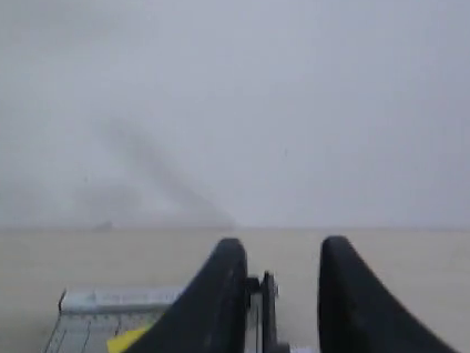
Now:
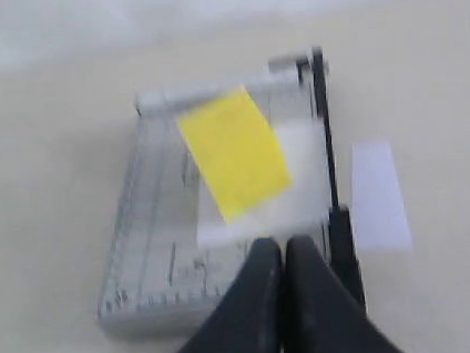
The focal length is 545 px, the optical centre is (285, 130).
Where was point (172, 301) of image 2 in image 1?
out of view
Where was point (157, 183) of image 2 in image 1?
out of view
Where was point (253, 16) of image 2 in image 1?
[204, 216]
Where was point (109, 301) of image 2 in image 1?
out of view
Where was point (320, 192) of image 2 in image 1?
out of view
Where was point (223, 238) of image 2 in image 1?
out of view
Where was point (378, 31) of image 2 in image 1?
hidden
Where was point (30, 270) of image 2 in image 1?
out of view
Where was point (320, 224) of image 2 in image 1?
out of view
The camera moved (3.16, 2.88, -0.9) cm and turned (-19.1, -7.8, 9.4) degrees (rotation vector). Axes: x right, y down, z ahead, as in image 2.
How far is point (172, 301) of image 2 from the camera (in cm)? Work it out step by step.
Same point in image 1: out of view, so can't triangulate
Estimated depth ~ 39.5 cm
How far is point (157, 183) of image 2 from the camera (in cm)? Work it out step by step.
Same point in image 1: out of view, so can't triangulate
Estimated depth ~ 47.5 cm
